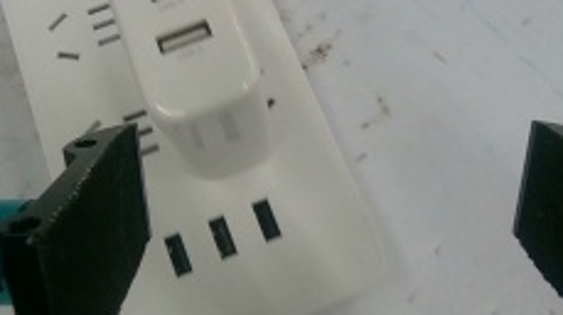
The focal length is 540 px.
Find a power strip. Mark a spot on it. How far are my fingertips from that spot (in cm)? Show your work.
Where the fingertips would meet: pixel (331, 217), depth ~ 11.2 cm
Power strip: pixel (261, 252), depth ~ 15.7 cm
Ahead = object depth - fingertip depth = 15.7 - 11.2 = 4.5 cm
Right of the fingertips ~ -1.7 cm
Down from the fingertips ~ 1.3 cm
Distance = sqrt(ahead**2 + right**2 + down**2) = sqrt(4.5**2 + (-1.7)**2 + 1.3**2) = 5.0 cm
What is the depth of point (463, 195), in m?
0.192
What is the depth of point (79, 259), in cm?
8.1
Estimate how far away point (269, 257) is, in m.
0.157
